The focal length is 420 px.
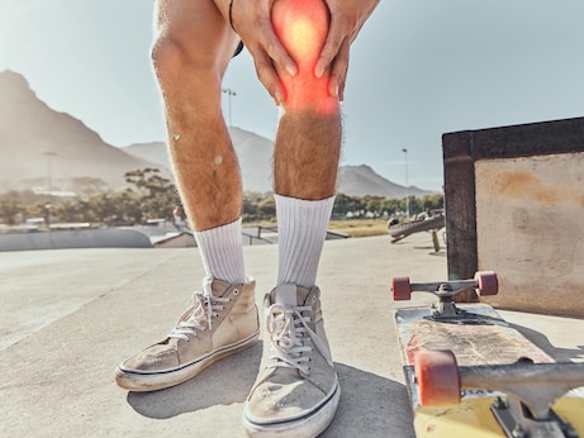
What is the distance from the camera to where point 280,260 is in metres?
1.25

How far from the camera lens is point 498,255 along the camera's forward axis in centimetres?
183

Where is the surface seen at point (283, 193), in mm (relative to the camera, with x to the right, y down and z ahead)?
(-26, -78, 1261)

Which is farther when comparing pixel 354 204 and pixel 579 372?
pixel 354 204

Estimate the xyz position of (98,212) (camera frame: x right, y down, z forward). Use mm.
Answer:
(-21986, -765, 48244)

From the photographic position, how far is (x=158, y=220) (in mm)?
40936

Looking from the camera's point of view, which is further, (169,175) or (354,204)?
(354,204)

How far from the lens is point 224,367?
129cm

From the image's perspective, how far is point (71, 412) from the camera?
102cm

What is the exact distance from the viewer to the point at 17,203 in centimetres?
4651

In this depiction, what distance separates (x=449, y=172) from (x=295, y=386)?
1.34 metres

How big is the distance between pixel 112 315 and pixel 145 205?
165 feet

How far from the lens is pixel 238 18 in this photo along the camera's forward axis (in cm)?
119

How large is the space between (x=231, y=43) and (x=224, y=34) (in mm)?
89

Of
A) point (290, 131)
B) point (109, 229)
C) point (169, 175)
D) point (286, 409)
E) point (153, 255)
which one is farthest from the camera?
point (109, 229)

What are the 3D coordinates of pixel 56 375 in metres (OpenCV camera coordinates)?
(-0.70, 0.46, 1.25)

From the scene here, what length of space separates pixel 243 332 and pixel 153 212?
164 feet

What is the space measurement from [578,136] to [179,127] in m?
1.58

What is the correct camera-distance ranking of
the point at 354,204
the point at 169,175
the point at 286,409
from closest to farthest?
the point at 286,409 < the point at 169,175 < the point at 354,204

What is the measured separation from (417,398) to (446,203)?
126 centimetres

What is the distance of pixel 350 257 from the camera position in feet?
13.4

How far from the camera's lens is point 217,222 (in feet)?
4.78

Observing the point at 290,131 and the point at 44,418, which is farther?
the point at 290,131
